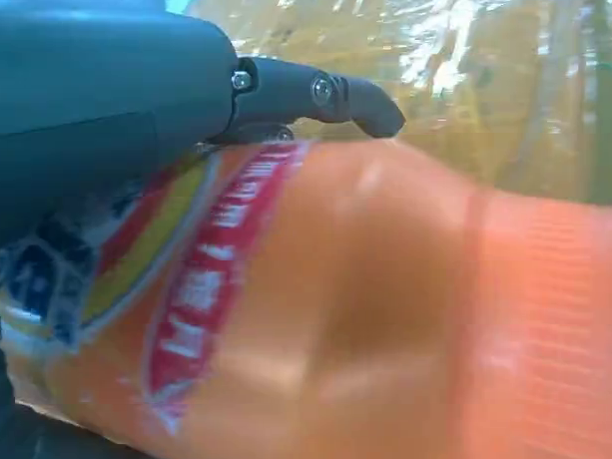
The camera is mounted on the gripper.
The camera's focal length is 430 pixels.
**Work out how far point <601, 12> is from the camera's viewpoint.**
16.2 cm

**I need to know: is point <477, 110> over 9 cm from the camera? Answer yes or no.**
yes

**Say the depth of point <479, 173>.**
14.1 cm

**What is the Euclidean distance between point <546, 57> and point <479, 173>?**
5.8 cm

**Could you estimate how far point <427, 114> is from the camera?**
16.2 cm

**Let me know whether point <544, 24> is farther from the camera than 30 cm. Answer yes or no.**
no

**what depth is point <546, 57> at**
15.7 cm

